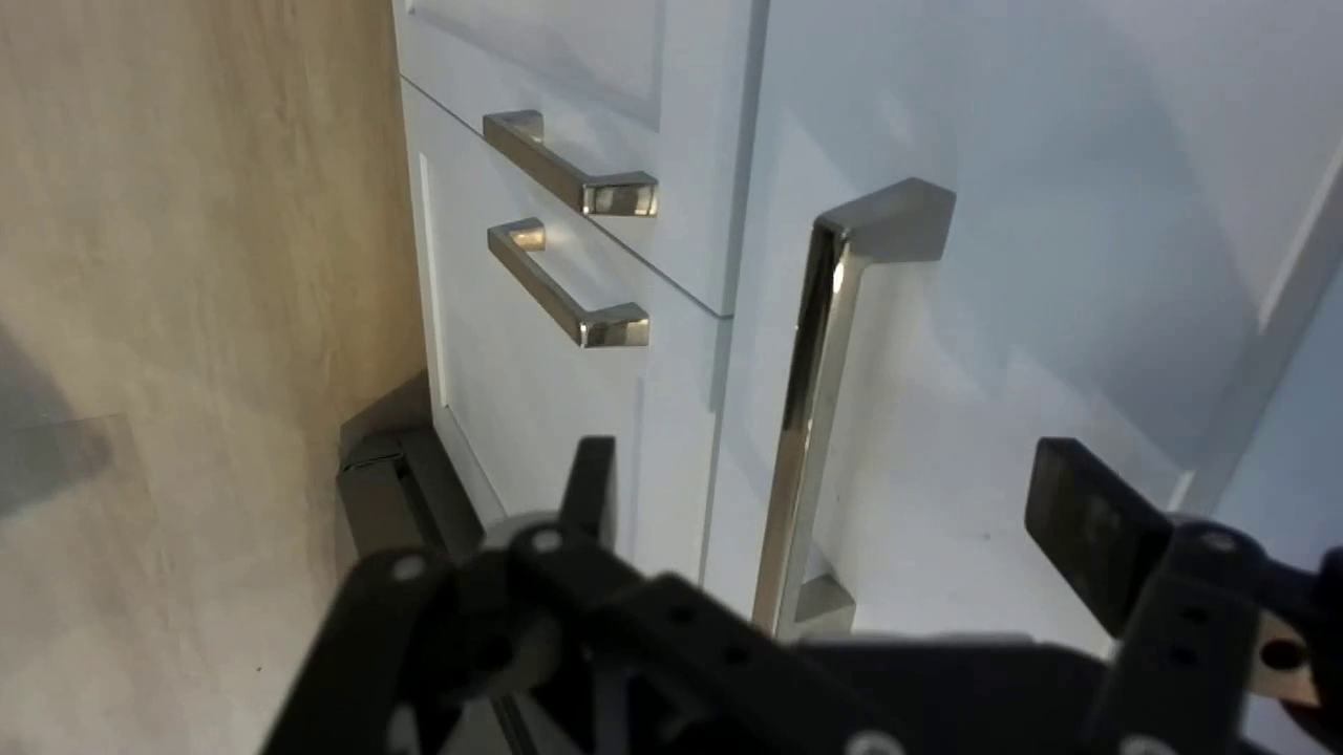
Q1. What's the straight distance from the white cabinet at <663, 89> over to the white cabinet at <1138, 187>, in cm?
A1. 18.7cm

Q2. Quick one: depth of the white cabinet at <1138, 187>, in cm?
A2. 14.6cm

